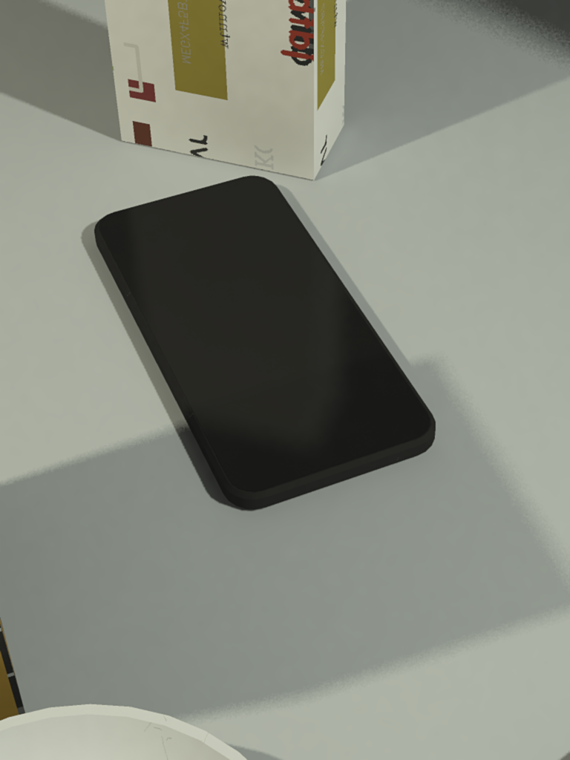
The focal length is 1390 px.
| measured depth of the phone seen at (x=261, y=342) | 48.8 centimetres |
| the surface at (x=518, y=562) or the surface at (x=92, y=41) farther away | the surface at (x=92, y=41) |
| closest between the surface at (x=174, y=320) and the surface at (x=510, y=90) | the surface at (x=174, y=320) |
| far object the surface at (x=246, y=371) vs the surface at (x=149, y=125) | the surface at (x=149, y=125) |
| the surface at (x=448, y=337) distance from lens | 50.0 centimetres |
